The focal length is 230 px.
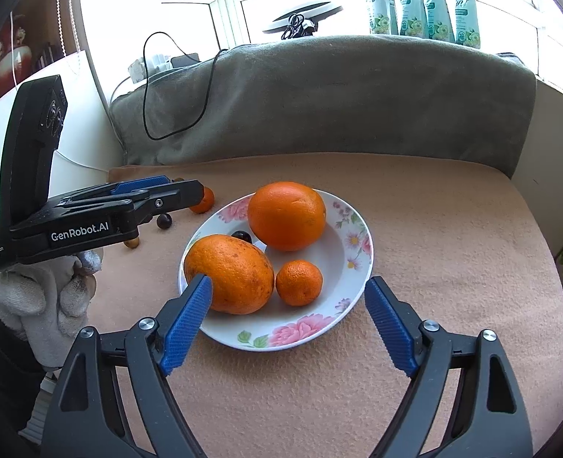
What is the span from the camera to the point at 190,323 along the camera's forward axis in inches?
3.45

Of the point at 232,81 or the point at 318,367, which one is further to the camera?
the point at 232,81

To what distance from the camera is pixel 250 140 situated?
1.077ft

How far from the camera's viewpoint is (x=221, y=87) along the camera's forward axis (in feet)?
0.950

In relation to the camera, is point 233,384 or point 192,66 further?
point 192,66

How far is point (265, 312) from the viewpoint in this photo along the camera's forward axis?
178 mm

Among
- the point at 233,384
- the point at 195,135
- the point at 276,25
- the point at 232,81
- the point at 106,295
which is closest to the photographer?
the point at 233,384

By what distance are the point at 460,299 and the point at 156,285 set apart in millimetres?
311

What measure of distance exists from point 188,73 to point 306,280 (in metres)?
0.353

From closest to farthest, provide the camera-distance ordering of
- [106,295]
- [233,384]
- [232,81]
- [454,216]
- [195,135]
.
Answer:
[233,384] < [454,216] < [106,295] < [232,81] < [195,135]

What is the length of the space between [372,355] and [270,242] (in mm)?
129

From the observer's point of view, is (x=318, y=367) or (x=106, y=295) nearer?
(x=318, y=367)

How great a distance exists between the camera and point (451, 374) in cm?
10.8

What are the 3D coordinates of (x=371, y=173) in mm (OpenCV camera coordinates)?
(120, -74, 285)

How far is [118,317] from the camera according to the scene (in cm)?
20.4

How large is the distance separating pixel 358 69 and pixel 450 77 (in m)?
0.125

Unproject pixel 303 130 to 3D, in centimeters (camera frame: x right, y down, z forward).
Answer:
(3.1, -13.9, 30.2)

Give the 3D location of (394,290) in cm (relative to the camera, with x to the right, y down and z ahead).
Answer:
(9.6, 5.4, 17.4)

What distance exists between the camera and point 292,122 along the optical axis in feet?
0.969

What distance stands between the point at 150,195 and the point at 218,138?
239 mm

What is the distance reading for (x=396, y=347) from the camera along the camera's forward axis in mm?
73

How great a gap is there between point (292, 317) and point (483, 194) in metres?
0.287

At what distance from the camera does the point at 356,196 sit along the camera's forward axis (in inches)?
10.44
